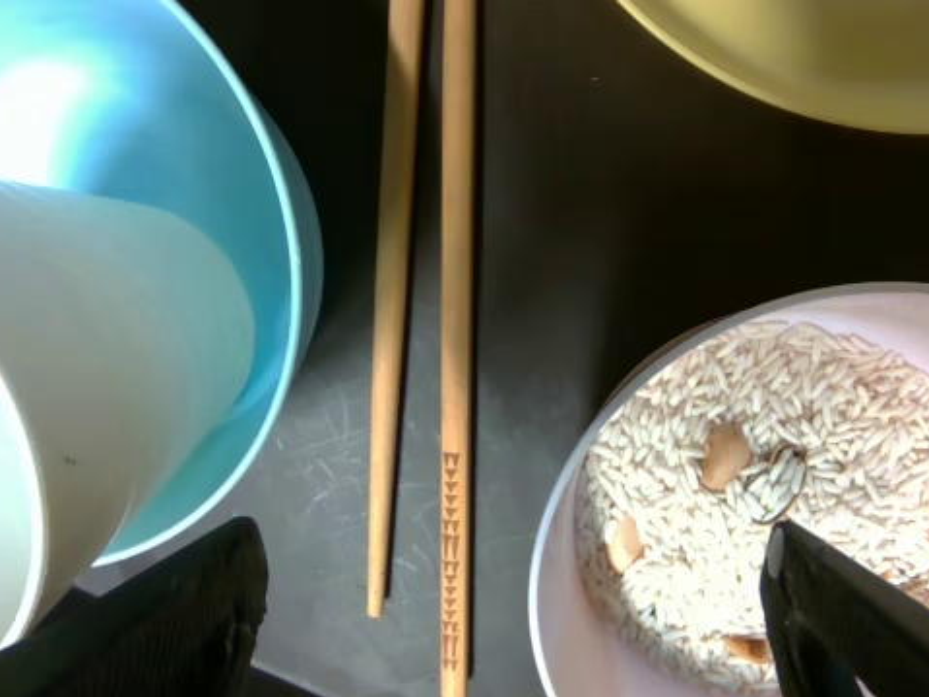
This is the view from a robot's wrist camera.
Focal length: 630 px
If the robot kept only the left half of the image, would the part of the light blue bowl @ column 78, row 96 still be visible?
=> Yes.
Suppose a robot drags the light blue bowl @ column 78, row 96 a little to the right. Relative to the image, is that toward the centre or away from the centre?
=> Toward the centre.
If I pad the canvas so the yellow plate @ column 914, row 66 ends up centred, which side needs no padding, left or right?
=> Left.
